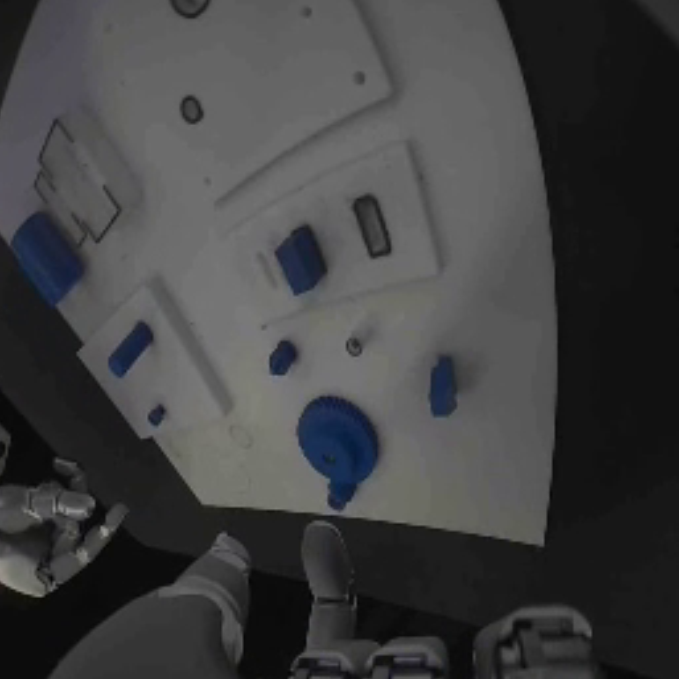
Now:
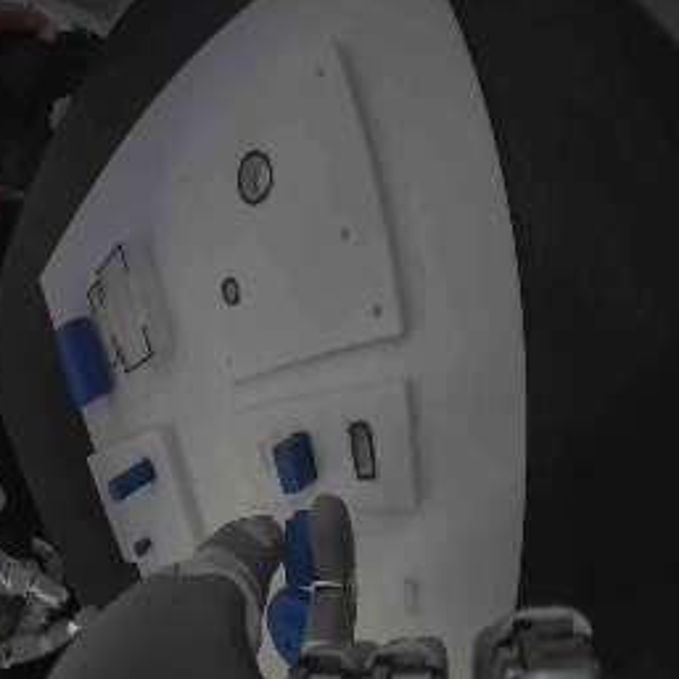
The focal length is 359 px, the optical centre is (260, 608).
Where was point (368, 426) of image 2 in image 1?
[374, 199]
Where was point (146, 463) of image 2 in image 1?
[141, 327]
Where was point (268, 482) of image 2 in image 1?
[276, 294]
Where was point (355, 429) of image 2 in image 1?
[360, 205]
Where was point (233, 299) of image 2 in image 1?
[196, 117]
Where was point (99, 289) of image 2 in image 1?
[45, 175]
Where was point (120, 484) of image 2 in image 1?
[120, 357]
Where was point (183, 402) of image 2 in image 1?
[165, 247]
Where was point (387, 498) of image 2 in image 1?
[406, 269]
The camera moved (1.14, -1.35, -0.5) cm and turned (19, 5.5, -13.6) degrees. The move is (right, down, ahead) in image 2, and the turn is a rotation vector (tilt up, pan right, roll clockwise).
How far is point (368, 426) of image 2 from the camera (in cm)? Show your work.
Same point in image 1: (374, 199)
Lens distortion: too large to triangulate
Estimated depth: about 16.0 cm
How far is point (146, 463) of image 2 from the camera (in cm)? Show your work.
Same point in image 1: (141, 327)
Lens distortion: too large to triangulate
Estimated depth: about 27.4 cm
